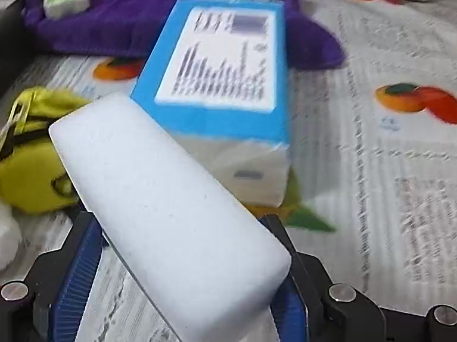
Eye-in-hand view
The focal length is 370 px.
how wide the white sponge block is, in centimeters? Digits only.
3.4
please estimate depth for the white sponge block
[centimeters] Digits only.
8.4
